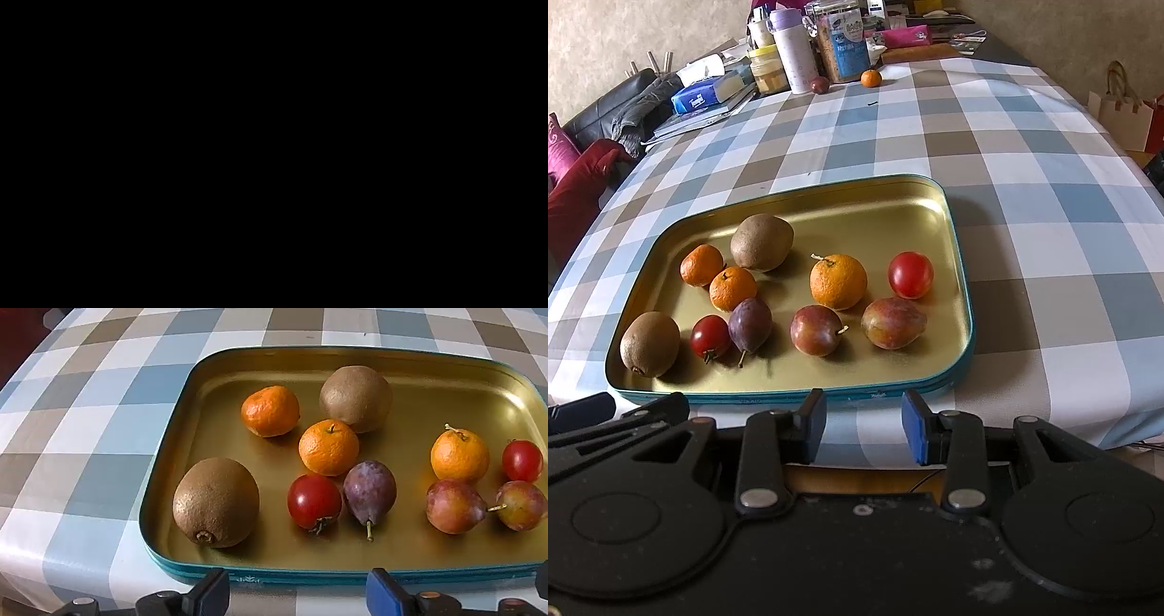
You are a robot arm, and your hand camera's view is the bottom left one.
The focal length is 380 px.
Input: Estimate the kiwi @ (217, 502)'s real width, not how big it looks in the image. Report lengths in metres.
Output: 0.053 metres
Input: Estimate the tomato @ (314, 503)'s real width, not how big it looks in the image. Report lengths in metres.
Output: 0.035 metres
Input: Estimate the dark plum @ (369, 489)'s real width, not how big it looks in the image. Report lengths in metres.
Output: 0.035 metres
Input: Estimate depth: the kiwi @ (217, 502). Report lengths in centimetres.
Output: 21.8 centimetres
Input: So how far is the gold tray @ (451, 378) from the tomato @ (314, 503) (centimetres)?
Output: 20.4 centimetres
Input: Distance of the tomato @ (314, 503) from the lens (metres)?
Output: 0.237 metres
